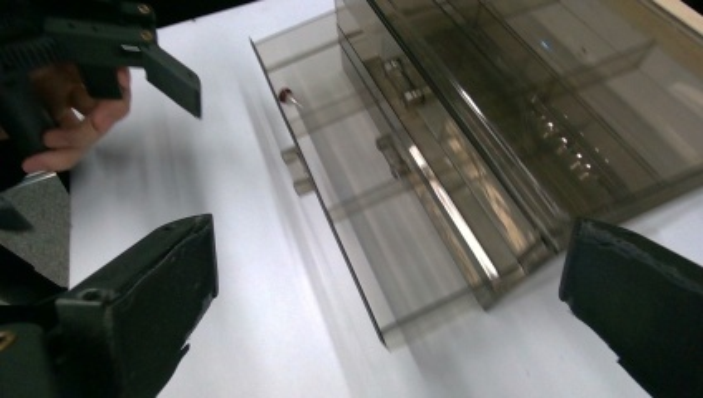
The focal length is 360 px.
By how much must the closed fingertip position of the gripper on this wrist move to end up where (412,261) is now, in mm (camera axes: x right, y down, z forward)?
(31, 35, 125)

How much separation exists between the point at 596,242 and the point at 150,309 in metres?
0.089

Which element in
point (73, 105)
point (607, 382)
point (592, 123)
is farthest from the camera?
point (592, 123)

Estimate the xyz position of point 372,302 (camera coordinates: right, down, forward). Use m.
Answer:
(0.013, 0.065, 0.227)

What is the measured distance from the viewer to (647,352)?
67mm

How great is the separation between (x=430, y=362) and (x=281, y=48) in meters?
0.240

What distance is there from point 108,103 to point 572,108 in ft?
1.070

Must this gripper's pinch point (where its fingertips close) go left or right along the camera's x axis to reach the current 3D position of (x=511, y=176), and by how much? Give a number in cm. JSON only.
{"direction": "right", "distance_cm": 5.4}

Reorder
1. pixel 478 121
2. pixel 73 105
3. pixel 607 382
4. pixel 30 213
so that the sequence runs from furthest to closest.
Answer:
pixel 30 213 > pixel 73 105 > pixel 607 382 > pixel 478 121

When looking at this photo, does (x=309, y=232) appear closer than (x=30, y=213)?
Yes

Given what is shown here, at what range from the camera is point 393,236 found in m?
0.247

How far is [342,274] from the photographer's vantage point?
238 millimetres

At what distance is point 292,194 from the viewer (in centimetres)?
27.1

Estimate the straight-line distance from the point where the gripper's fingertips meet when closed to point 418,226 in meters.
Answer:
0.143

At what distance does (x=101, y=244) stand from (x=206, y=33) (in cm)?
23.2

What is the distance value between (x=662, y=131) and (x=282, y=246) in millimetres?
286

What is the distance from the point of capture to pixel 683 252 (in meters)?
0.225

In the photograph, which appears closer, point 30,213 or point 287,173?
point 287,173

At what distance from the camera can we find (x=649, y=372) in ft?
0.219

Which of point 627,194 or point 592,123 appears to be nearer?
point 627,194

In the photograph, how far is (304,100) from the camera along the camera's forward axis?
315 mm

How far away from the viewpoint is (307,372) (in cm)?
21.1

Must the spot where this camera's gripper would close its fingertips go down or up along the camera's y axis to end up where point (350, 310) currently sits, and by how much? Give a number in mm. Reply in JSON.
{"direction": "down", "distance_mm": 64}

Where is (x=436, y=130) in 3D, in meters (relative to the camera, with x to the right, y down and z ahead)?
(0.044, -0.035, 0.184)

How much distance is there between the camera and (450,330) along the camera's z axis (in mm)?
215

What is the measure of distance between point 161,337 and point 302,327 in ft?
0.543

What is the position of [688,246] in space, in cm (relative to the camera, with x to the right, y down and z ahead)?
(21.4, 3.0, 22.7)
